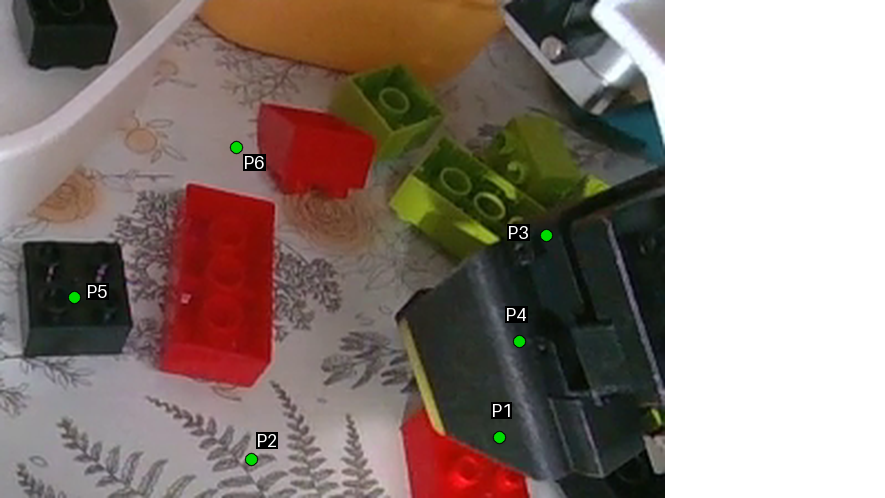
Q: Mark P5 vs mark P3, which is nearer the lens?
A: mark P3
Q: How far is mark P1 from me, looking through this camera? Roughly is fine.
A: approx. 228 millimetres
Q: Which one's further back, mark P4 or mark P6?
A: mark P6
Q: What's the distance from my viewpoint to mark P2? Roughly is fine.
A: approx. 270 millimetres
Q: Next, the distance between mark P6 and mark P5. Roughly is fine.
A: approx. 113 millimetres
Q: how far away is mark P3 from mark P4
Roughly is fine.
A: approx. 27 millimetres
